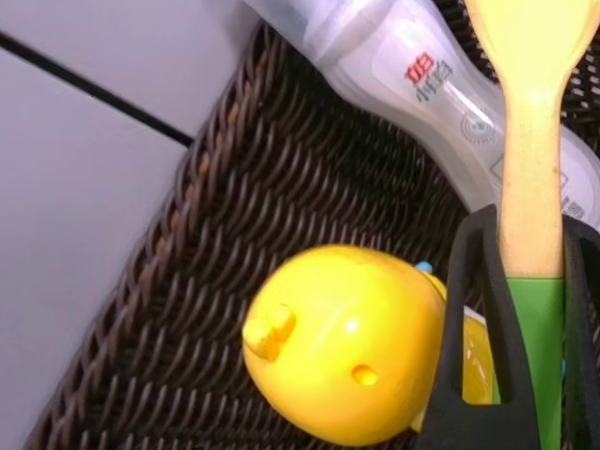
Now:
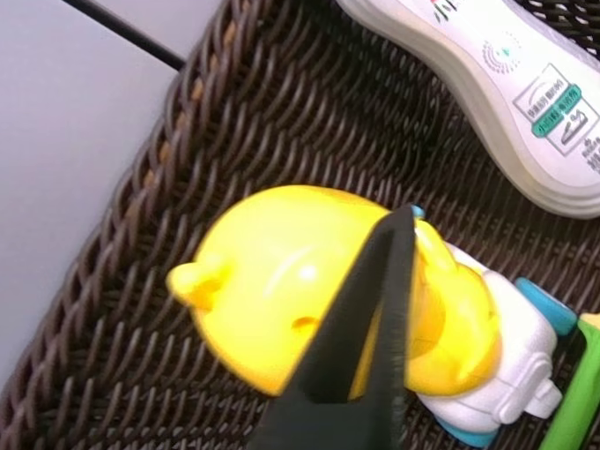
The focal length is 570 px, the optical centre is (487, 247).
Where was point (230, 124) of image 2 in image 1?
[234, 193]
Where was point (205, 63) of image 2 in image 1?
[212, 141]
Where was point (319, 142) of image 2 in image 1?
[314, 204]
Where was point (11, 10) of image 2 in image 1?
[45, 106]
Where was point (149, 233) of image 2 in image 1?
[160, 295]
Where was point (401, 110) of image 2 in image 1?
[389, 170]
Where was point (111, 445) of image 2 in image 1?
out of view
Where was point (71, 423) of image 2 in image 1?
out of view
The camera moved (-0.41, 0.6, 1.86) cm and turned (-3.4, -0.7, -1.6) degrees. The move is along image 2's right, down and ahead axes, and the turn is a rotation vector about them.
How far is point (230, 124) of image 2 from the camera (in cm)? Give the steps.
Same point in image 1: (234, 193)
Lens distortion: small
With the camera's turn undone = (234, 193) rotated by (3.4, 0.7, 1.6) degrees = (242, 152)
Parallax in y = 152 − 124 = 28 px
Pixels from centre = 152 − 247 = -95 px
Depth = (focal length × move down − pixels from centre × move ahead) / parallax = (570 × 0.6 − (-95) × 1.86) / 28 = (342 − (-176.7)) / 28 = 518.7 / 28 = 18.5 cm
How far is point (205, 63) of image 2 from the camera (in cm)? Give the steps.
Same point in image 1: (212, 141)
Lens distortion: small
With the camera's turn undone = (212, 141) rotated by (3.4, 0.7, 1.6) degrees = (221, 99)
Parallax in y = 99 − 63 = 36 px
Pixels from centre = 99 − 247 = -148 px
Depth = (focal length × move down − pixels from centre × move ahead) / parallax = (570 × 0.6 − (-148) × 1.86) / 36 = (342 − (-275.28)) / 36 = 617.28 / 36 = 17.1 cm
